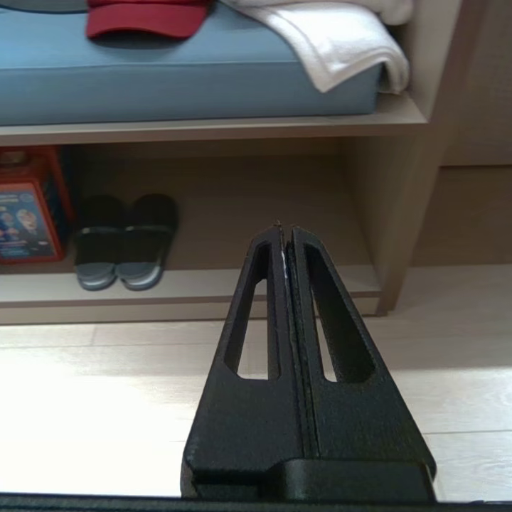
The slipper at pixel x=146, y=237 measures 10 cm across.
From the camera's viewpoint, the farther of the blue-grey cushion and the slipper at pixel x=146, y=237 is the slipper.
